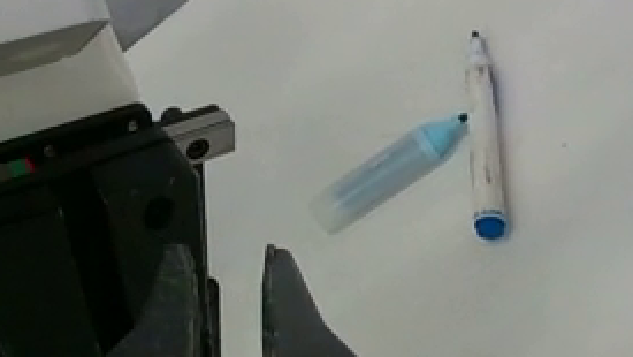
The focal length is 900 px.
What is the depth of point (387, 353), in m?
0.453
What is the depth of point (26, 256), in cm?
18.2
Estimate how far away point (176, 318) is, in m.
0.113
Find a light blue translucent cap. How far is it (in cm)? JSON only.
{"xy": [422, 150], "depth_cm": 50.0}
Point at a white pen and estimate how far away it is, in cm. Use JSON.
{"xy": [489, 196], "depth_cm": 45.7}
